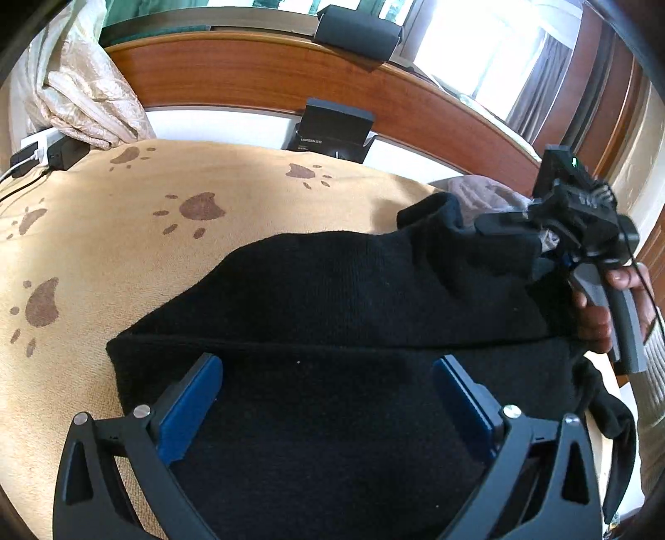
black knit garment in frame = Yes.
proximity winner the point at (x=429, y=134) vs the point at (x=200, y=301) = The point at (x=200, y=301).
